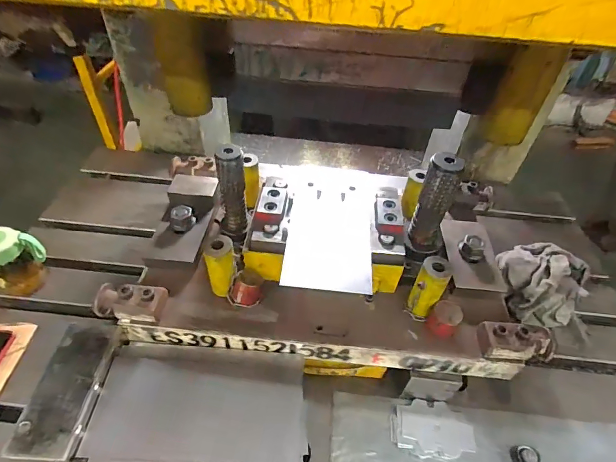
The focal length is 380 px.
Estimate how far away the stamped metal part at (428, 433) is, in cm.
56.7
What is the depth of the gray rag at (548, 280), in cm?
74.8
